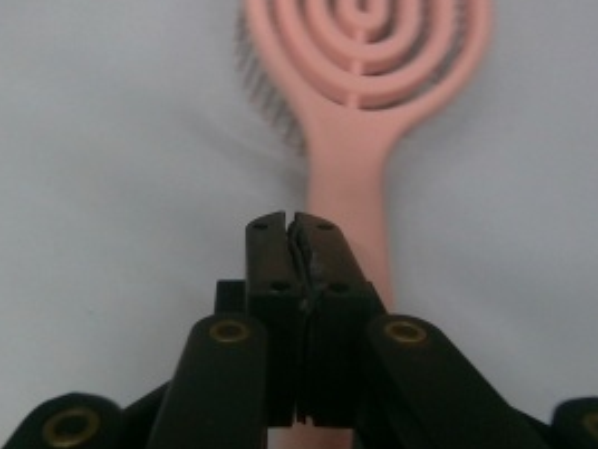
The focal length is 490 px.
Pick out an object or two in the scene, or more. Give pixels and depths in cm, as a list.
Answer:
- hairbrush [364, 30]: 14.0 cm

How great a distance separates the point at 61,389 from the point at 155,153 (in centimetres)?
7.4

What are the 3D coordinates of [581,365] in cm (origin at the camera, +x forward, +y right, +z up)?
(14.4, 7.7, -3.9)

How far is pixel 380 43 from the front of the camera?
137 mm

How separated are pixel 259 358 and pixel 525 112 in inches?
5.81

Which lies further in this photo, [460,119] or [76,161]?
[460,119]

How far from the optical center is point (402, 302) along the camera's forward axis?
14.3 cm

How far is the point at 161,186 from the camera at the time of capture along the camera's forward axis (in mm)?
145

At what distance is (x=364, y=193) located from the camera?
11.9cm

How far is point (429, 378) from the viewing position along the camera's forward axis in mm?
65

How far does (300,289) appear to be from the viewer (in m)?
0.081

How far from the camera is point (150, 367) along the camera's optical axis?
0.125m

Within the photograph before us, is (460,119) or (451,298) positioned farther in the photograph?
(460,119)

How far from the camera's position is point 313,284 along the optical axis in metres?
0.082

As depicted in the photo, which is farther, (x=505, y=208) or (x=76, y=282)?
(x=505, y=208)

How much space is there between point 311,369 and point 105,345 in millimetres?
72

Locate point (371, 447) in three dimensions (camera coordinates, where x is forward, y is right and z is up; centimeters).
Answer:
(7.3, 1.0, -3.3)

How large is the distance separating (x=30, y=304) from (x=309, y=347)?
0.294 feet
